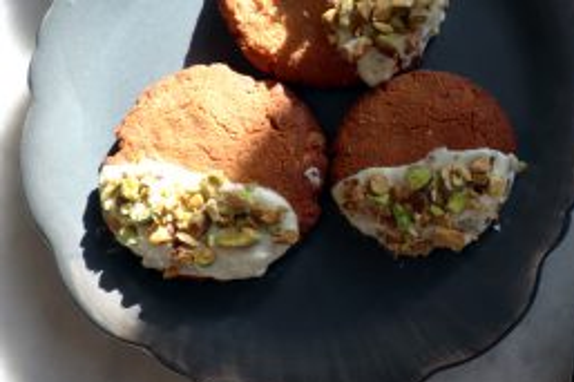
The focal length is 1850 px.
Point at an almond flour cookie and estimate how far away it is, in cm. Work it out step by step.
Location: (213, 175)
Opposite edges: (108, 222), (318, 126)
Size in pixels = √((318 − 108)² + (222 − 126)²) = 231 px
Real size ≈ 7.2 cm
Depth = focal length × real size / size in pixels = 1850 × 7.2 / 231 = 57.7 cm
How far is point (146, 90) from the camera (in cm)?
58.7
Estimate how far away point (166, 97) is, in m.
0.581
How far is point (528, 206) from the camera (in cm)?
58.3
